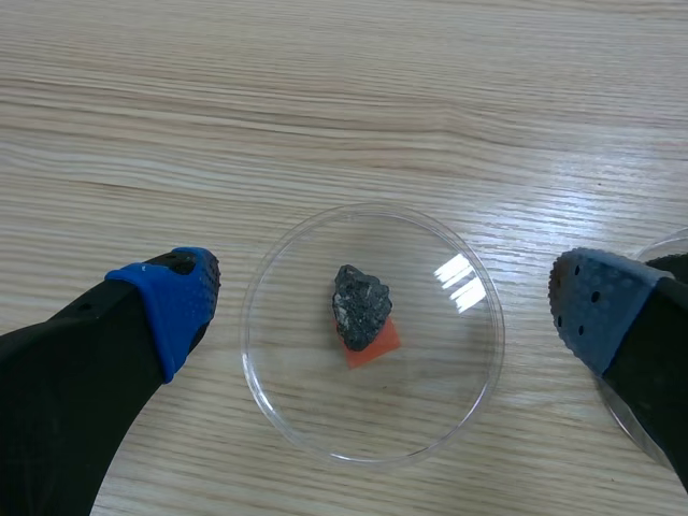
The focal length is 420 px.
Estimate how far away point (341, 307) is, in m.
0.15
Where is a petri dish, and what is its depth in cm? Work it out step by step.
Pixel: (385, 413)
Opposite edges: (241, 335), (503, 335)
Apparent size = 503 - 241 = 262 px
True size: about 10.0 cm
Depth = focal length * true size / apparent size = 420 * 10.0 / 262 = 16.0 cm
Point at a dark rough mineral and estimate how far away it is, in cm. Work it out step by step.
Pixel: (361, 305)
Opposite edges: (342, 338), (371, 276)
Apparent size = sqrt((371 - 342)^2 + (338 - 276)^2) = 68 px
True size: about 2.5 cm
Depth = focal length * true size / apparent size = 420 * 2.5 / 68 = 15.4 cm
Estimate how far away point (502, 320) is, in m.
0.16
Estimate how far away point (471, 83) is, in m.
0.19
